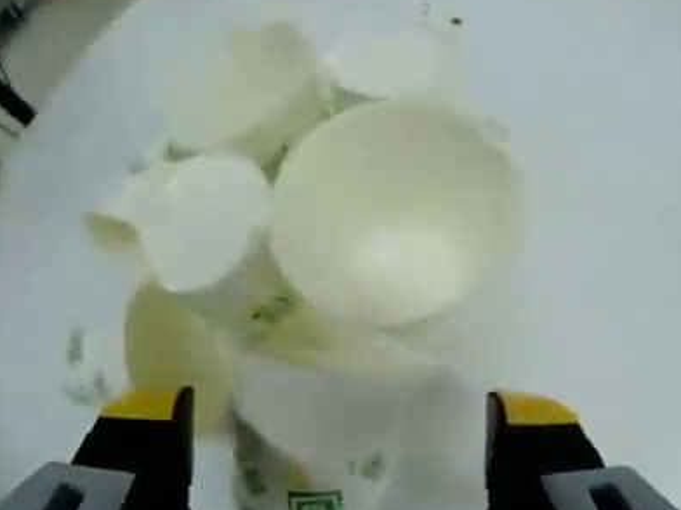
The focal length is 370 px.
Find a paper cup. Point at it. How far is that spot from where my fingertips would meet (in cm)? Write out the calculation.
Where the fingertips would meet: pixel (364, 380), depth: about 12.8 cm
Paper cup: pixel (391, 215), depth: about 10.2 cm
Ahead = object depth - fingertip depth = 10.2 - 12.8 = -2.6 cm
Right of the fingertips: about 0.5 cm
Down from the fingertips: about -5.9 cm
Straight-line distance = sqrt(ahead^2 + right^2 + down^2) = sqrt((-2.6)^2 + 0.5^2 + (-5.9)^2) = 6.5 cm
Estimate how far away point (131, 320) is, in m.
0.124
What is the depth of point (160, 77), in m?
0.306
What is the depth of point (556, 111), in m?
0.193
